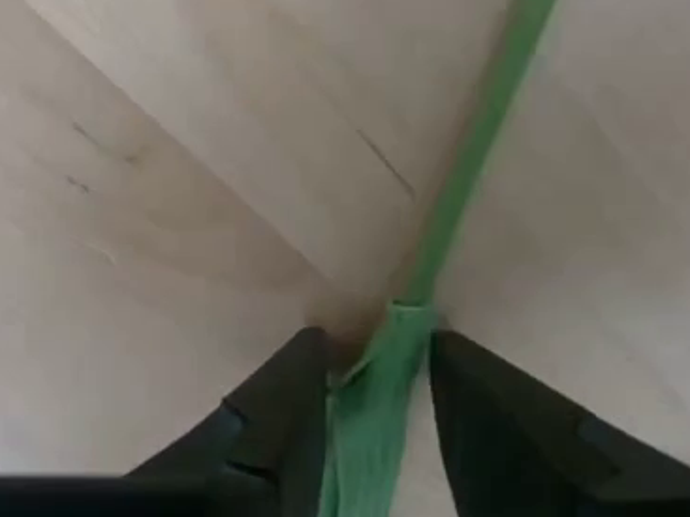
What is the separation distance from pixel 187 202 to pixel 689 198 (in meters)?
0.079

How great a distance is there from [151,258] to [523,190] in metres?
0.062

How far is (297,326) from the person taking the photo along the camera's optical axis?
10.6cm

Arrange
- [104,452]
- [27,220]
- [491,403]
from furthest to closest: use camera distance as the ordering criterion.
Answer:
[104,452]
[27,220]
[491,403]

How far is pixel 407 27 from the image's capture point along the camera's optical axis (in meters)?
0.085

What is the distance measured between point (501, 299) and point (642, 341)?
0.026m

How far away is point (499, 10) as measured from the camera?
0.084m

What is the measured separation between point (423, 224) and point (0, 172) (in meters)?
0.069

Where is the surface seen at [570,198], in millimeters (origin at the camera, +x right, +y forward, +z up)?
(35, 95, 9)

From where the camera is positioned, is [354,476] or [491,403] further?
[354,476]

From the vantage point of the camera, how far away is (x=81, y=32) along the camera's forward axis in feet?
0.283

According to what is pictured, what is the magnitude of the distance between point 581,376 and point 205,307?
0.221ft

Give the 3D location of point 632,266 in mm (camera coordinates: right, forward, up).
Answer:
(47, 100, -1)

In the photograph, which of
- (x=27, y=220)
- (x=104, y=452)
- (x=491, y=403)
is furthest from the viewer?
(x=104, y=452)

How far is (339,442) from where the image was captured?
0.357 feet

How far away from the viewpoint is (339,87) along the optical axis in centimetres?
8.9

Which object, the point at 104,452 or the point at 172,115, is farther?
the point at 104,452

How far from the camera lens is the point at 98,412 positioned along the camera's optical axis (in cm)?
11.6

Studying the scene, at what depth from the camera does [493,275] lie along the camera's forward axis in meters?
0.101

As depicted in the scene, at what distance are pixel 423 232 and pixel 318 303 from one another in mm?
22

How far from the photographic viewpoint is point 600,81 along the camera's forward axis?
3.44 inches

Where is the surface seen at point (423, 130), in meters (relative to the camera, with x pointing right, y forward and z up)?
(0.012, 0.091, 0.019)
